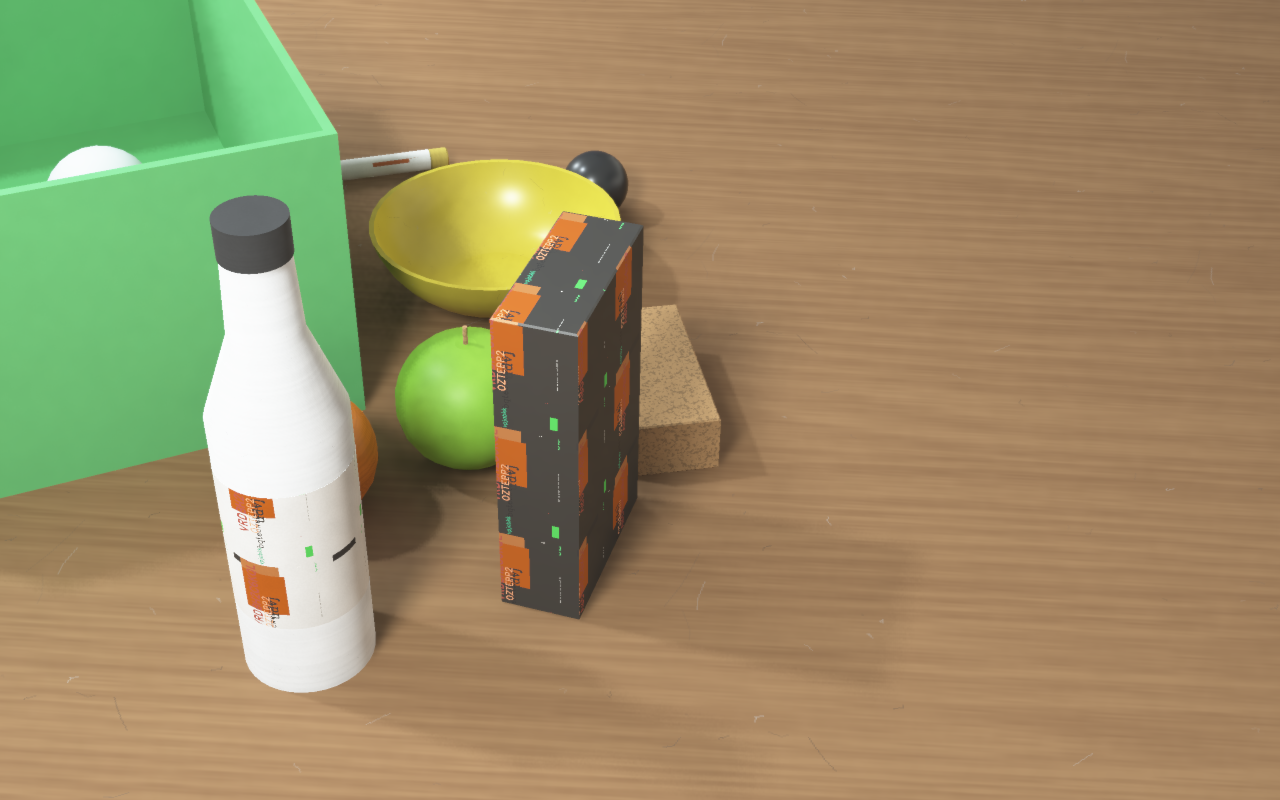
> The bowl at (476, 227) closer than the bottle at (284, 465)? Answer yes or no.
no
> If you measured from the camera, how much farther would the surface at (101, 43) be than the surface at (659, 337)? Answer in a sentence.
Subtracting the depth of the surface at (659, 337) from that of the surface at (101, 43) gives 20.5 centimeters.
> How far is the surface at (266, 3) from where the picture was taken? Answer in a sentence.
Looking through the camera, the surface at (266, 3) is about 133.8 centimeters away.
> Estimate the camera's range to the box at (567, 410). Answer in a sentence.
In this image, the depth of the box at (567, 410) is roughly 71.7 centimeters.
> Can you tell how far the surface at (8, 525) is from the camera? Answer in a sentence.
In camera coordinates, the surface at (8, 525) has a depth of 83.8 centimeters.
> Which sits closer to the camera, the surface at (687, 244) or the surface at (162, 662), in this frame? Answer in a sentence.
Out of the surface at (687, 244) and the surface at (162, 662), closest to the camera is the surface at (162, 662).
